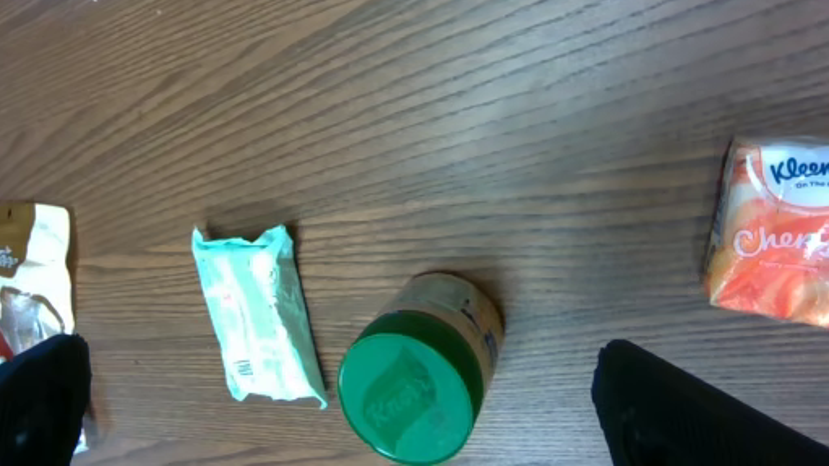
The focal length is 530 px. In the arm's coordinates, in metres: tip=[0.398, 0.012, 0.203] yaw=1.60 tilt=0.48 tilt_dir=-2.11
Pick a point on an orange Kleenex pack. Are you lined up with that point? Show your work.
Orange Kleenex pack: pixel (789, 252)
Going straight down, the gripper lands at: (505, 173)
Offset right in the picture ≈ 0.118 m
Offset up in the picture ≈ -0.018 m
Picture right, in the arm's axes = (cos(yaw), sin(yaw)) = (cos(1.60), sin(1.60)) = (-0.029, 1.000)
Picture up, in the arm's axes = (-sin(yaw), cos(yaw)) = (-1.000, -0.029)
Move = offset right · picture right + offset up · picture up = 0.118 · (-0.029, 1.000) + (-0.018) · (-1.000, -0.029) = (0.015, 0.119) m
Target = tip + move = (0.398, 0.012) + (0.015, 0.119) = (0.413, 0.131) m
Length of the move = √(0.015² + 0.119²) = 0.120 m
Lined up (within 0.02 m)? 0.120 ≥ 0.02, so no
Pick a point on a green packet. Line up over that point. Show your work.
Green packet: pixel (247, 270)
Going straight down, the gripper lands at: (505, 173)
Offset right in the picture ≈ -0.151 m
Offset up in the picture ≈ -0.070 m
Picture right, in the arm's axes = (cos(yaw), sin(yaw)) = (cos(1.60), sin(1.60)) = (-0.029, 1.000)
Picture up, in the arm's axes = (-sin(yaw), cos(yaw)) = (-1.000, -0.029)
Move = offset right · picture right + offset up · picture up = -0.151 · (-0.029, 1.000) + (-0.070) · (-1.000, -0.029) = (0.074, -0.149) m
Target = tip + move = (0.398, 0.012) + (0.074, -0.149) = (0.472, -0.137) m
Length of the move = √(0.074² + (-0.149)²) = 0.166 m
Lined up already (within 0.02 m)? 0.166 ≥ 0.02, so no
